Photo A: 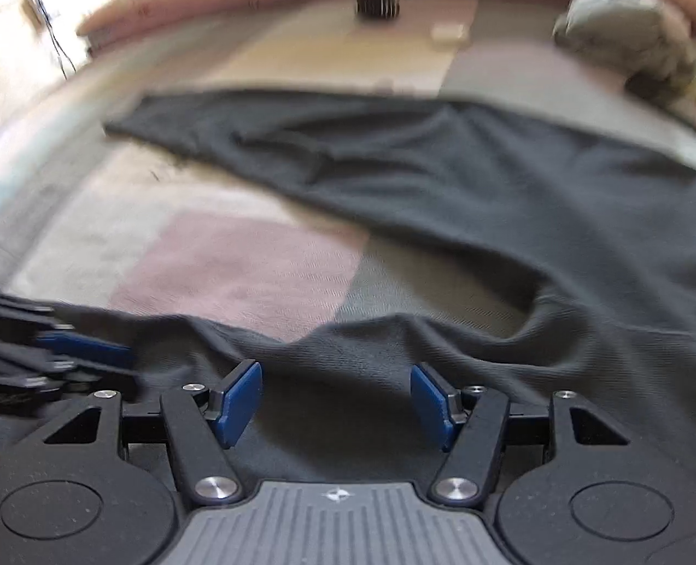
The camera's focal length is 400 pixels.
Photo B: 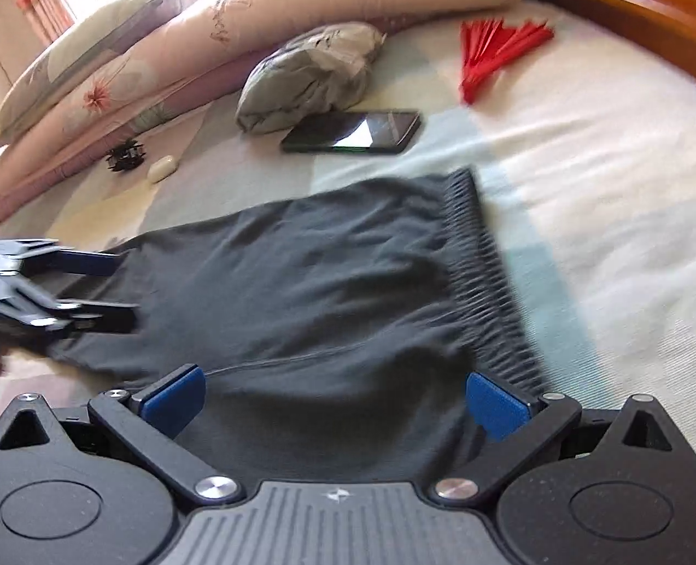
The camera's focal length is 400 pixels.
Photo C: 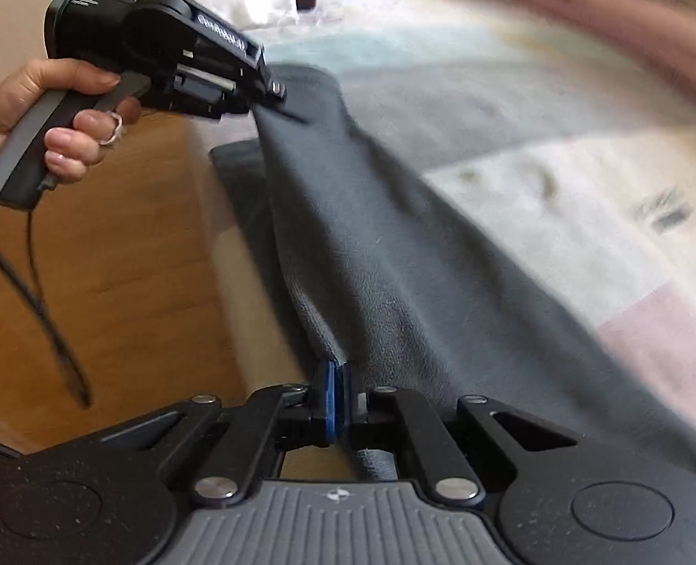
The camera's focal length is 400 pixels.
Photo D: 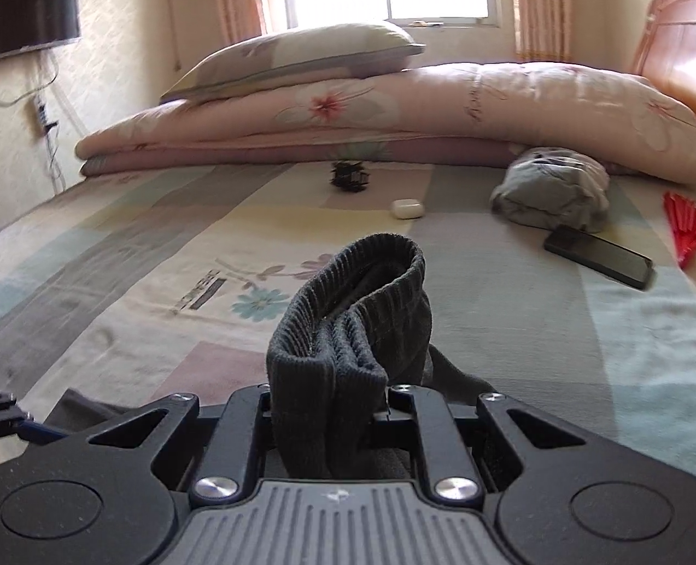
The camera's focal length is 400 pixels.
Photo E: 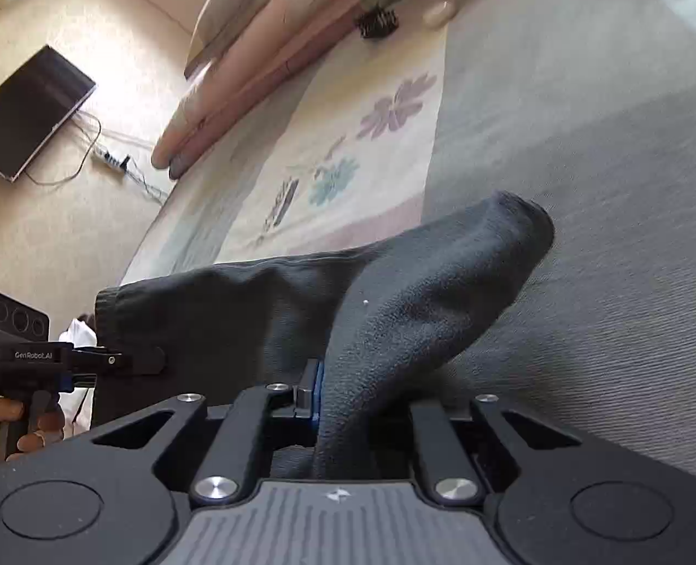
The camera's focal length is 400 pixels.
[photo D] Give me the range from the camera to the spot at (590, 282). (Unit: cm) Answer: 44.2
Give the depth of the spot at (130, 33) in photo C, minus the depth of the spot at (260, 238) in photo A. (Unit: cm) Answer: -10.1
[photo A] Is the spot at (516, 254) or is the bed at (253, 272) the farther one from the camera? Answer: bed at (253, 272)
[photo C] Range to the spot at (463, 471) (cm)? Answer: 6.3
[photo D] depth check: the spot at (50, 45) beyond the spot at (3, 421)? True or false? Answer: True
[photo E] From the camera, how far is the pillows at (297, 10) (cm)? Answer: 73.9
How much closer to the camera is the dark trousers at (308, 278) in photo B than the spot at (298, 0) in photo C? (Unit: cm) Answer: 40.2
